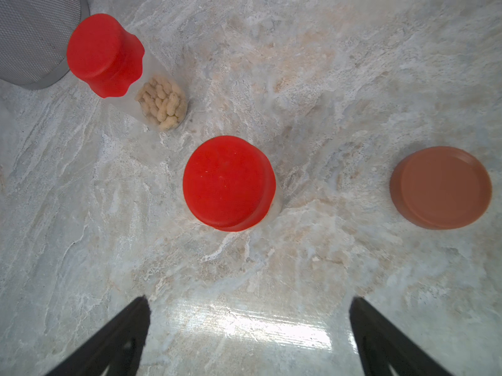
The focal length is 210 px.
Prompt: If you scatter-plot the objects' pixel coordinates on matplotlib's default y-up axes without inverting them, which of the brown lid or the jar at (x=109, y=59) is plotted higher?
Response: the brown lid

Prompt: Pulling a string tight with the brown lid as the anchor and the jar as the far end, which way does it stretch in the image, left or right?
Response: left

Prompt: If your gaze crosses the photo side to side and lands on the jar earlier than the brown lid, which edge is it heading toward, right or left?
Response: right

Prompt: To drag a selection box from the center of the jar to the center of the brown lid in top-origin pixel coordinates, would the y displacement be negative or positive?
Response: positive

